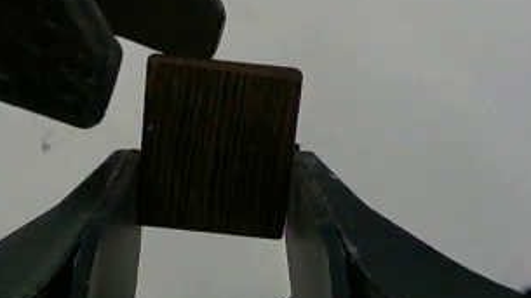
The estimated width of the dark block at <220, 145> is 3cm.
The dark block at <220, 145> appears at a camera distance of 13cm.
